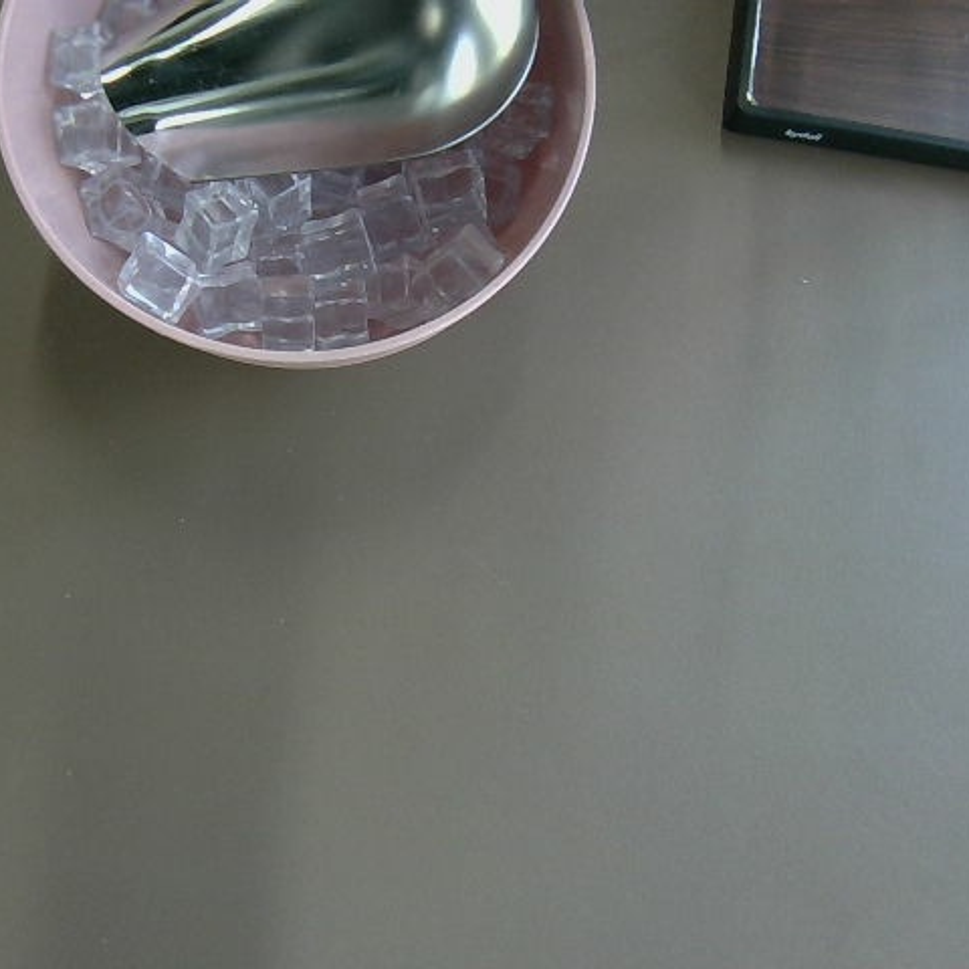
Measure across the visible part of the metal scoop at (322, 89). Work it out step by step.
Real size: about 14.2 cm
Edge pixels: (105, 89), (517, 89)
Size in the image = 517 - 105 = 412 px
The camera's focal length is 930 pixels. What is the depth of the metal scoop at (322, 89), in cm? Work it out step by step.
Distance from the camera = focal length * real size / size in the image = 930 * 14.2 / 412 = 32.1 cm
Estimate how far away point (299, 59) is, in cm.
31.0
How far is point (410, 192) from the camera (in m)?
0.338
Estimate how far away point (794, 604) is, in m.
0.389
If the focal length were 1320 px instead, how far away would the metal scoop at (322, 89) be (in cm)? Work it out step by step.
Distance from the camera = focal length * real size / size in the image = 1320 * 14.2 / 412 = 45.5 cm
